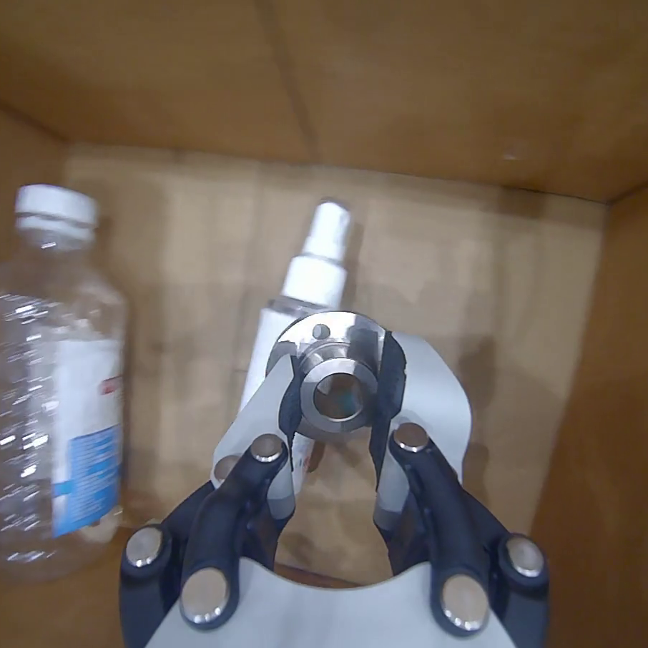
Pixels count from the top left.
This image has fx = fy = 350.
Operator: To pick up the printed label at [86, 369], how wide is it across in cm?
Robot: 3.0 centimetres
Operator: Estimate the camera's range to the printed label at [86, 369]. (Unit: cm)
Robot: 15.0 centimetres
